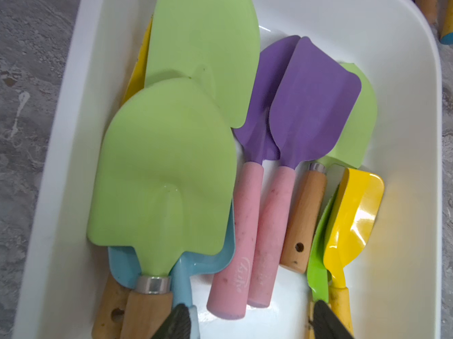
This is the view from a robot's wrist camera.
left shift needed to align gripper with the storage box at (436, 151)?
Answer:
No
how far away is the storage box at (436, 151) from the camera in this shot
Answer in millimetres.
Answer:
Depth: 181mm.
